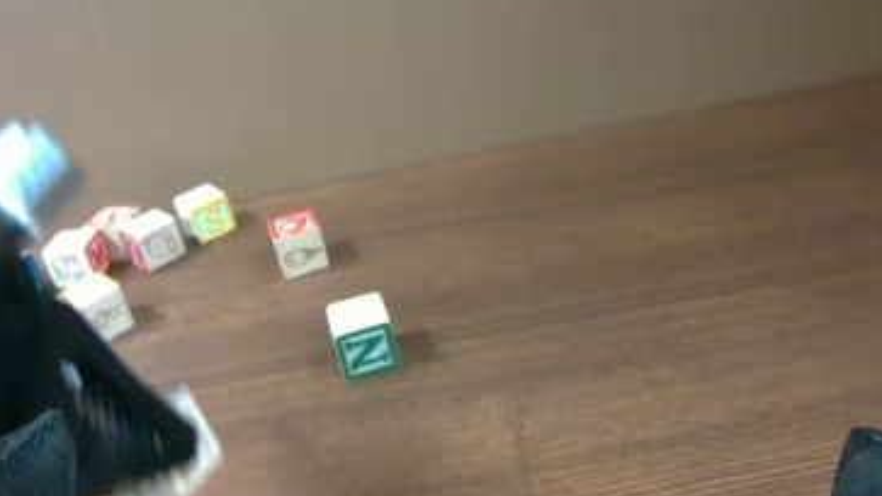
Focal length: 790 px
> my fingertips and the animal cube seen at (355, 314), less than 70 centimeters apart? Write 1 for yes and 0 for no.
1
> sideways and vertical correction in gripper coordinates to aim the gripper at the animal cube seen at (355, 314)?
left by 5.2 centimeters, down by 16.4 centimeters
